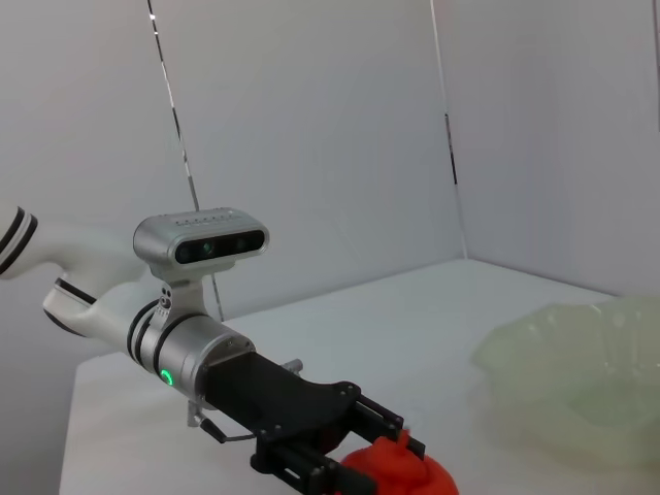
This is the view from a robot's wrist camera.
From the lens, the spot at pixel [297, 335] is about 77.9 centimeters away.
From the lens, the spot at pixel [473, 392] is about 55.0 centimeters away.
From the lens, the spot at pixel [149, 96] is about 84.7 centimeters away.
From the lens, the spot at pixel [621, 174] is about 67.2 centimeters away.
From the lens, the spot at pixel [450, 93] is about 95.3 centimeters away.
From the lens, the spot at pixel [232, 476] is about 48.1 centimeters away.
